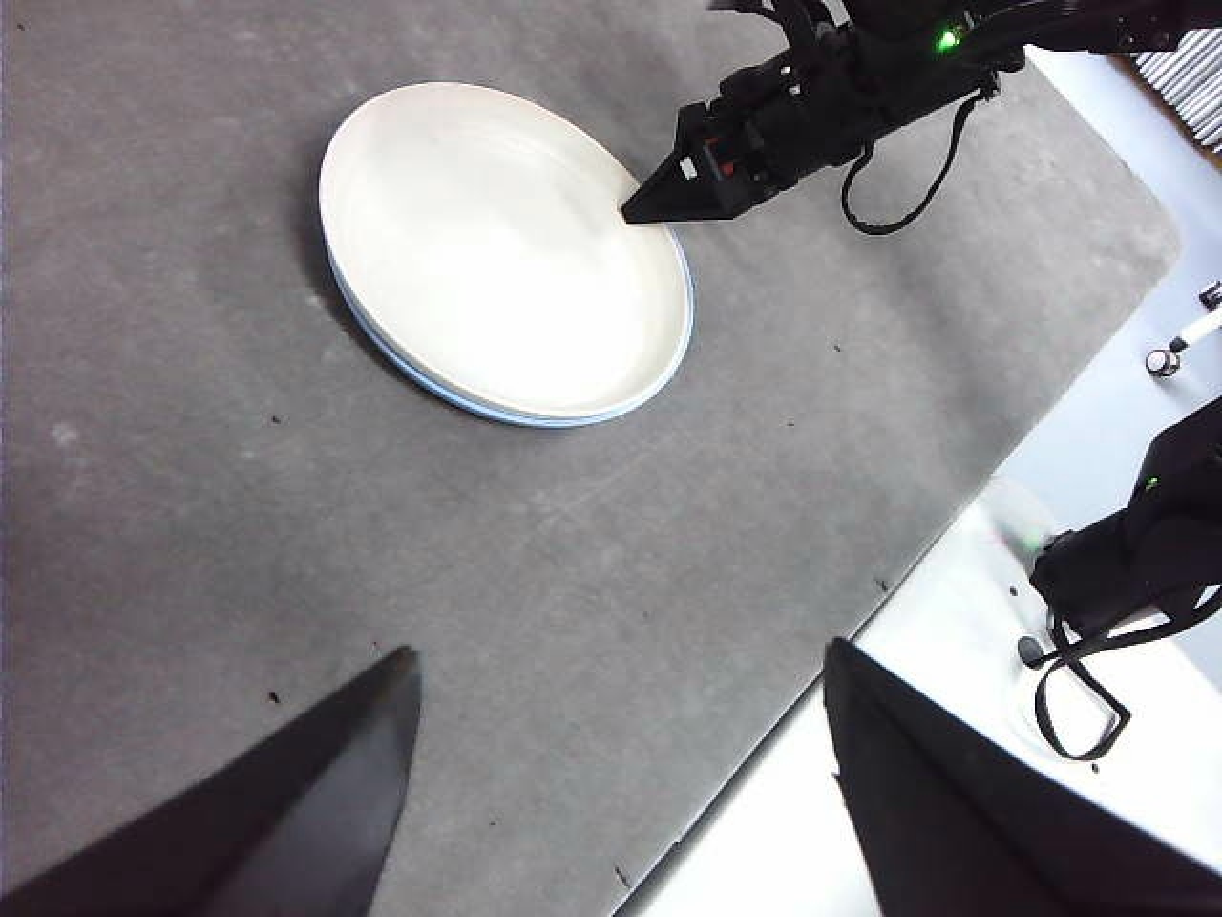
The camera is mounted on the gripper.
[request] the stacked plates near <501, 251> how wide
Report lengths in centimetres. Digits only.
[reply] 21.5
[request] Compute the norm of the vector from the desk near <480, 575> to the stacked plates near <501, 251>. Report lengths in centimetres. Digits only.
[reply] 18.9
